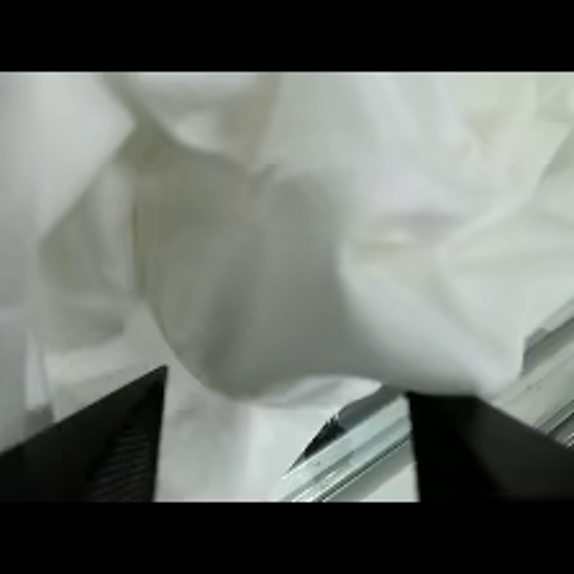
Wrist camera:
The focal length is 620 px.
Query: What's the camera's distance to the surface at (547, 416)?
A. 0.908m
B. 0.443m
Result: B
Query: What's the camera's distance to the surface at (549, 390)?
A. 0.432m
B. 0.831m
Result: A
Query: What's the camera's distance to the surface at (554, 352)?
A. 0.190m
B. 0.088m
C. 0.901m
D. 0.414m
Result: D
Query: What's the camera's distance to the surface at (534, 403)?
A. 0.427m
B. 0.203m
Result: A
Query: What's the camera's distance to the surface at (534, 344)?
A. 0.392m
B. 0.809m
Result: A
